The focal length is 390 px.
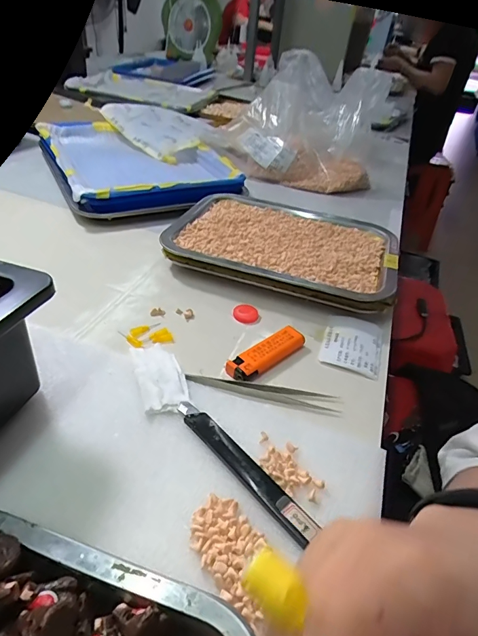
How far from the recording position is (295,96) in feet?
2.333

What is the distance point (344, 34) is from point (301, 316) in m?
1.170

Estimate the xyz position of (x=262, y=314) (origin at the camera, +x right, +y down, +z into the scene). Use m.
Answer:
(0.024, -0.003, 0.406)

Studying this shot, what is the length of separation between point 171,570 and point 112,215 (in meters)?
0.417

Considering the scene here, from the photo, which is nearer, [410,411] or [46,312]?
[46,312]

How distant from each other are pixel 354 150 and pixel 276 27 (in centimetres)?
100.7

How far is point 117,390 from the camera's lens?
0.984ft

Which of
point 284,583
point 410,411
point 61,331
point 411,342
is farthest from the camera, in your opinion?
point 411,342

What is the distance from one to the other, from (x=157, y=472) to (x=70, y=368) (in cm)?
11.7

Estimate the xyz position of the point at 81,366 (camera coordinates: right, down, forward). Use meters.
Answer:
(-0.127, 0.039, 0.318)

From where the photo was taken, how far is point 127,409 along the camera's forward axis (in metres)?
0.288

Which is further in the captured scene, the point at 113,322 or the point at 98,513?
the point at 113,322

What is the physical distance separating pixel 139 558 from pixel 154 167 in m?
0.572

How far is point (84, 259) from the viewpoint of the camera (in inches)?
18.02

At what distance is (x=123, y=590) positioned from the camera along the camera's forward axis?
0.623 feet

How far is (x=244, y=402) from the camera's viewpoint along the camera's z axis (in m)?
0.311

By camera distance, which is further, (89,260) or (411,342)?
(411,342)

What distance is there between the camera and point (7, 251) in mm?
438

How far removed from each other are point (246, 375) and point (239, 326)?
77 millimetres

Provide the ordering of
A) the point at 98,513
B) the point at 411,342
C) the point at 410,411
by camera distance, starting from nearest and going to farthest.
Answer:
the point at 98,513, the point at 410,411, the point at 411,342

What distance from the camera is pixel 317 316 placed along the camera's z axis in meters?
0.409

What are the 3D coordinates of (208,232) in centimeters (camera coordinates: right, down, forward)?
(-3.6, -10.3, 47.1)

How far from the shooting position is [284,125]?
690 mm
